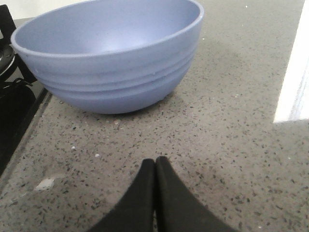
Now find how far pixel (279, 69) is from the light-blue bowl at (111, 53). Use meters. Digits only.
0.186

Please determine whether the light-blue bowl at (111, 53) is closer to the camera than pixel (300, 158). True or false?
true

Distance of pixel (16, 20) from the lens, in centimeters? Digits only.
50.4

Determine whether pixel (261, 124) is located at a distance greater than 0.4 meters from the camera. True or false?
false

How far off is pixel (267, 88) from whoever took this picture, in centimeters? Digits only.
21.9

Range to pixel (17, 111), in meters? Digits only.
0.223

